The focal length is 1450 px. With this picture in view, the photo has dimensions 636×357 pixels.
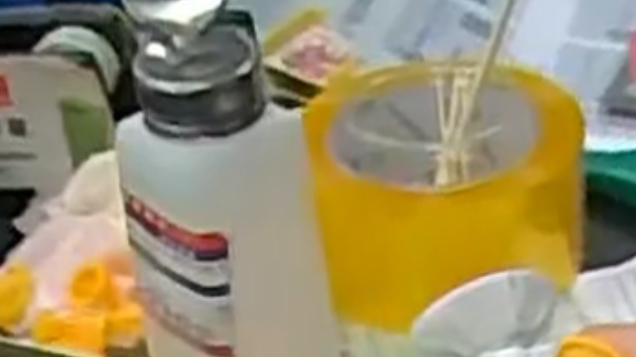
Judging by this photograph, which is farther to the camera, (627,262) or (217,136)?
(627,262)

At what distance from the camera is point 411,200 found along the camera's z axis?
506mm

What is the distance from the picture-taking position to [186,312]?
467mm

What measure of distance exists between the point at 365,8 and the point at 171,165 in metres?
0.209

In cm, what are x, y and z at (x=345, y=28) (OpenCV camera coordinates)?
(1.2, -6.6, 63.6)

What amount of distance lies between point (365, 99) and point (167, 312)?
0.130 meters

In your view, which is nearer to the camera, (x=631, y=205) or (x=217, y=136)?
(x=217, y=136)

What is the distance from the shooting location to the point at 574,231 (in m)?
0.556

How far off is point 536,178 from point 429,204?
0.039m

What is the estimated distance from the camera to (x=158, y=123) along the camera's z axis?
445 mm

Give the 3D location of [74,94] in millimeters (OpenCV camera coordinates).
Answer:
(-96, -33, 575)

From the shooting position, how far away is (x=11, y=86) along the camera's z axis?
0.570 metres

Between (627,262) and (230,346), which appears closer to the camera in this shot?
(230,346)

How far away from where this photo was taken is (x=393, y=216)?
0.514 m

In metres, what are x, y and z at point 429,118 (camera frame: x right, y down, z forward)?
(0.045, -0.025, 0.589)

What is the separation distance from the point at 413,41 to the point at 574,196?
145 millimetres

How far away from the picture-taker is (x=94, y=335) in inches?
20.57

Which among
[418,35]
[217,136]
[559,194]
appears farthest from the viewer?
[418,35]

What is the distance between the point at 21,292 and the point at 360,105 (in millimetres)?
145

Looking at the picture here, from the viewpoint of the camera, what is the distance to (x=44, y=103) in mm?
573

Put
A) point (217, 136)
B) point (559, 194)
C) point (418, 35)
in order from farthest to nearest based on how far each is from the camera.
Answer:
point (418, 35), point (559, 194), point (217, 136)

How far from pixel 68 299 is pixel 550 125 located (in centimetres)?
18.8

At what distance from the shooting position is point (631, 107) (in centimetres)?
63.5
